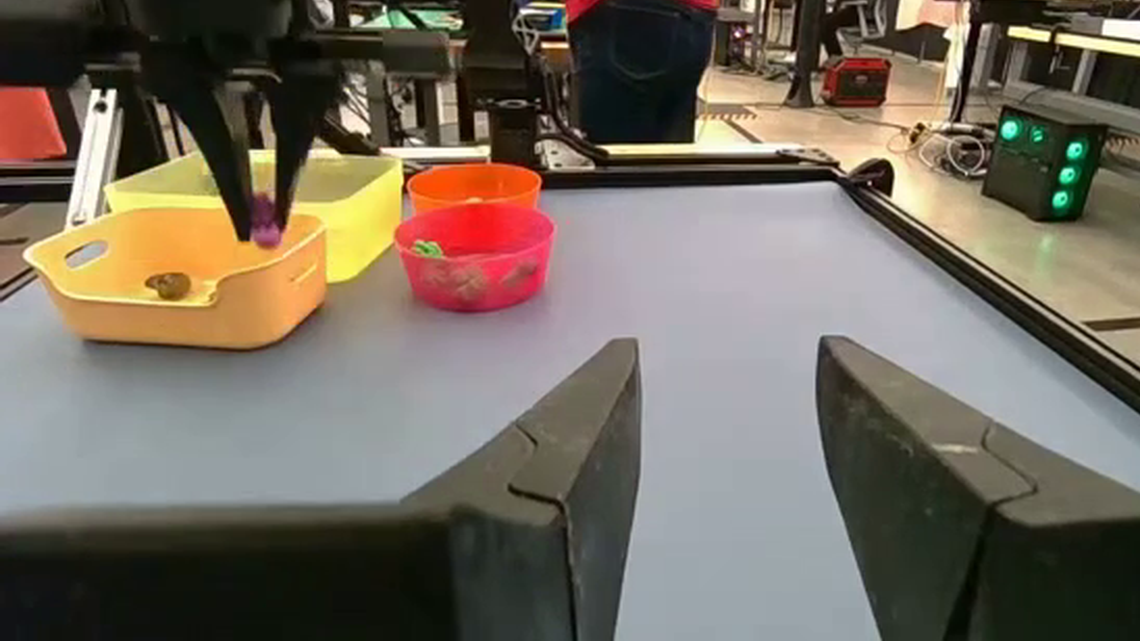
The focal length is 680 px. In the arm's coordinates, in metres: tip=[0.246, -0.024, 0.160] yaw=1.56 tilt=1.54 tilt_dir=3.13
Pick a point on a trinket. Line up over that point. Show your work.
Trinket: at (265, 221)
Spot straight below the gripper: below the picture
Offset right in the picture ≈ -0.196 m
Offset up in the picture ≈ 0.210 m
Picture right, in the arm's axes = (cos(yaw), sin(yaw)) = (cos(1.56), sin(1.56)) = (0.011, 1.000)
Picture up, in the arm's axes = (-sin(yaw), cos(yaw)) = (-1.000, 0.011)
Move = offset right × picture right + offset up × picture up = -0.196 × (0.011, 1.000) + 0.210 × (-1.000, 0.011) = (-0.212, -0.194) m
Goal = tip + move = (0.246, -0.024) + (-0.212, -0.194) = (0.034, -0.218) m
Length of the move = √((-0.212)² + (-0.194)²) = 0.287 m
Already lined up (within 0.02 m)? 0.287 ≥ 0.02, so no
